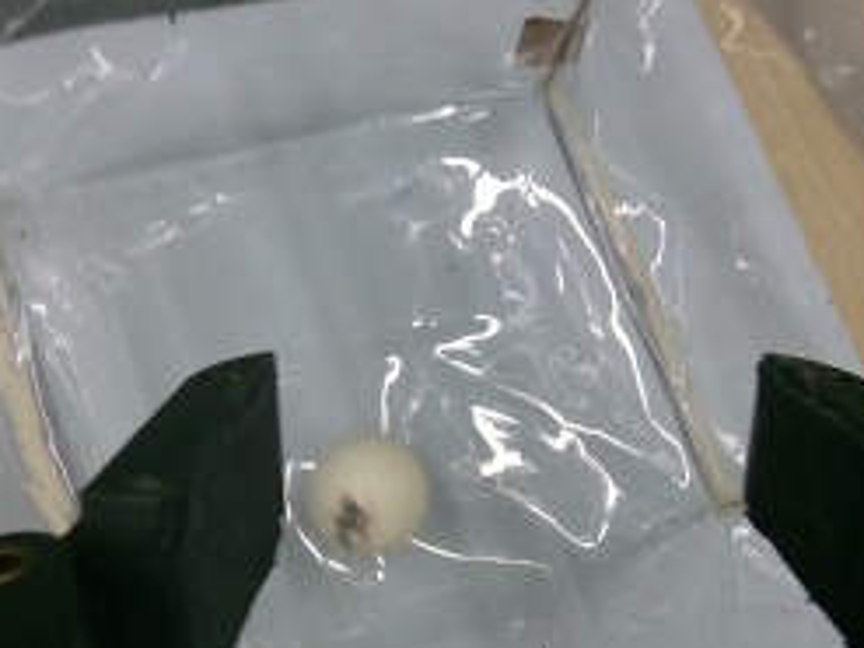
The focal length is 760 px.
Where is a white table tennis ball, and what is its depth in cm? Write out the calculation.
Location: (369, 481)
Edge pixels: (309, 493), (428, 493)
Size in the image = 428 − 309 = 119 px
True size ≈ 4.5 cm
Distance = focal length × true size ÷ size in the image = 760 × 4.5 ÷ 119 = 28.7 cm
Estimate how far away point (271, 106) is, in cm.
31.5
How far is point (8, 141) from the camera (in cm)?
28.9
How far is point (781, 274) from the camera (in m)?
0.348
